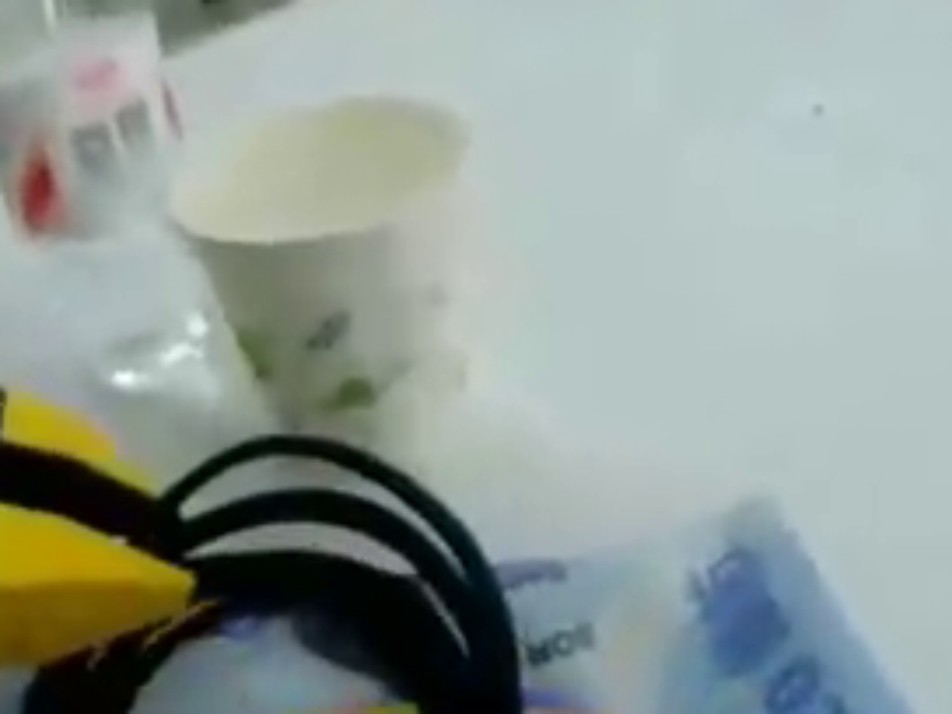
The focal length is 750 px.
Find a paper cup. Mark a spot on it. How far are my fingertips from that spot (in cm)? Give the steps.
Where the fingertips would meet: pixel (527, 699), depth: about 12.8 cm
Paper cup: pixel (386, 362), depth: about 16.5 cm
Forward = object depth - fingertip depth = 16.5 - 12.8 = 3.7 cm
Right of the fingertips: about -2.9 cm
Down from the fingertips: about -6.3 cm
Straight-line distance = sqrt(forward^2 + right^2 + down^2) = sqrt(3.7^2 + (-2.9)^2 + (-6.3)^2) = 7.9 cm
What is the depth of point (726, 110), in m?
0.35
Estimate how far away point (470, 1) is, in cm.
57.4
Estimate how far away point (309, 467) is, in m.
0.18
